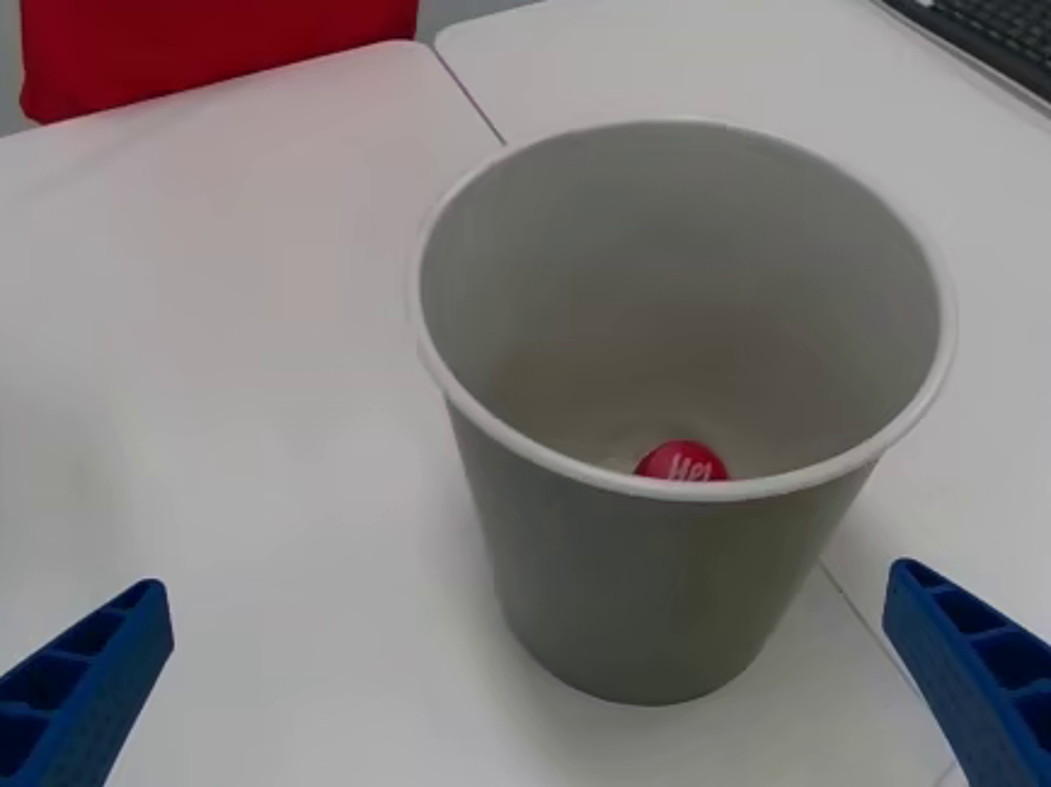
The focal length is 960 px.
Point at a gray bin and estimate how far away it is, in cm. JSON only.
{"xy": [676, 592], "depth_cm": 36.0}
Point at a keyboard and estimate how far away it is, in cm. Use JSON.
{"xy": [994, 20], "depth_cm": 89.5}
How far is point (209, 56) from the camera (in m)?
0.854
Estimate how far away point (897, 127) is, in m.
0.807
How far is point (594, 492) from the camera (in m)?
0.307
